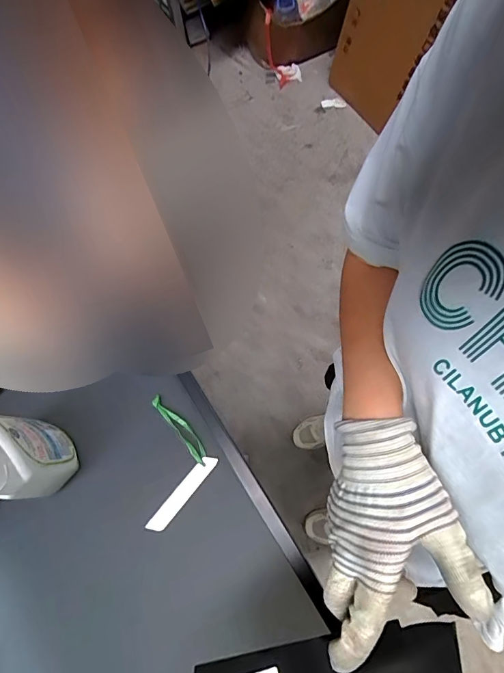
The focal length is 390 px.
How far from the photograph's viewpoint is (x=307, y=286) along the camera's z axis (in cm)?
151.4

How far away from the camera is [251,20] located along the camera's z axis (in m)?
1.91

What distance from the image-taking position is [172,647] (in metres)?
0.48

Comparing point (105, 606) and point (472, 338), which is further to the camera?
point (105, 606)

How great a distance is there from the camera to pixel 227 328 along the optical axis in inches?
55.89

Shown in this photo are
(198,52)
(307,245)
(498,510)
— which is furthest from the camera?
(198,52)

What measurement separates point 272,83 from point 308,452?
5.431ft

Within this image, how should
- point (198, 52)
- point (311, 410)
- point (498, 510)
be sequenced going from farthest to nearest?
1. point (198, 52)
2. point (311, 410)
3. point (498, 510)

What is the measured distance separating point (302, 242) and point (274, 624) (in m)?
1.32

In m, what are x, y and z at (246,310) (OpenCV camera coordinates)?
(-0.022, -0.096, 1.449)

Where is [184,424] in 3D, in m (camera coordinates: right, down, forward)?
(-0.082, 0.107, 0.475)

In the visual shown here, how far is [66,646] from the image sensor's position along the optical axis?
451 millimetres

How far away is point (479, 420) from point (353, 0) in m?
1.83

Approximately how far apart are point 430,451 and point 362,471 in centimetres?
5.4

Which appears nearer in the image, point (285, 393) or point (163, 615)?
point (163, 615)

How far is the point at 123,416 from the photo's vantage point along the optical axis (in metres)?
0.52

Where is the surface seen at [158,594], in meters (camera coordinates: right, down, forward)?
(-0.119, 0.330, 0.497)

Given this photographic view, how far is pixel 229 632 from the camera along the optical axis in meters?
0.48

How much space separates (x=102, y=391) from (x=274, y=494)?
33.88 inches

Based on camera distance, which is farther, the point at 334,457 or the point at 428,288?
the point at 334,457

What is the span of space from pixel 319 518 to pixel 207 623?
79.8 centimetres

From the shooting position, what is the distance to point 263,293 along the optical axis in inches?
57.97

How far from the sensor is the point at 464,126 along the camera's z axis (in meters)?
0.22
